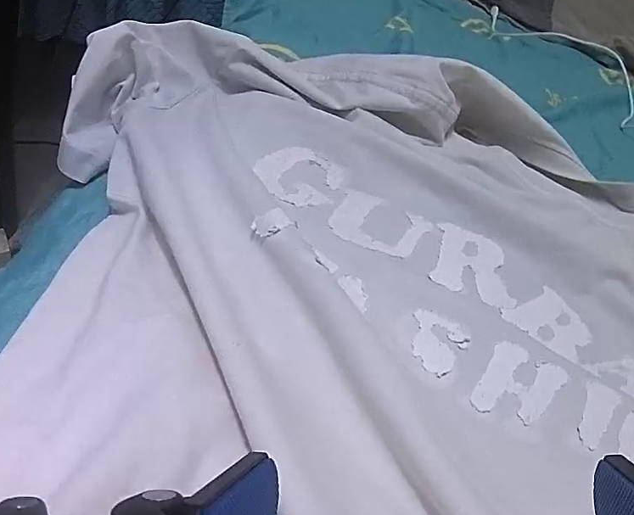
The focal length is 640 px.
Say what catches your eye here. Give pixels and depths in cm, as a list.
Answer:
- teal bedsheet [602,96]: 69.3 cm
- pale grey T-shirt [398,265]: 32.5 cm

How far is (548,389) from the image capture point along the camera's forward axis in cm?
28.2

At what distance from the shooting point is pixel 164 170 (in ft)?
1.055

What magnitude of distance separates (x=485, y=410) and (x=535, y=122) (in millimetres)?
277

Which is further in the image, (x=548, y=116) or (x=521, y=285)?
(x=548, y=116)

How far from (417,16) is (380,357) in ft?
1.894

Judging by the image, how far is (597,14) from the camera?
874 millimetres

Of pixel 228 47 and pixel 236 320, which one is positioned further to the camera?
pixel 228 47

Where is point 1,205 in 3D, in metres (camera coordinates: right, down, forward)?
(-0.455, -0.081, 0.829)

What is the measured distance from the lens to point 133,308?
0.830ft

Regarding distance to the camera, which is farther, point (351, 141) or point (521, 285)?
point (351, 141)

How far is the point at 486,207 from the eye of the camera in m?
0.382

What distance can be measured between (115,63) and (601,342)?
0.338 m

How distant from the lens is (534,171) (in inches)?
17.65

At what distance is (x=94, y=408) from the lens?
20.8 cm

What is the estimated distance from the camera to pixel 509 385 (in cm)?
27.5

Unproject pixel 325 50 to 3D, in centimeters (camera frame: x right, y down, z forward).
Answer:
(0.3, -19.3, 57.6)

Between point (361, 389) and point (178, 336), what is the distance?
76 mm
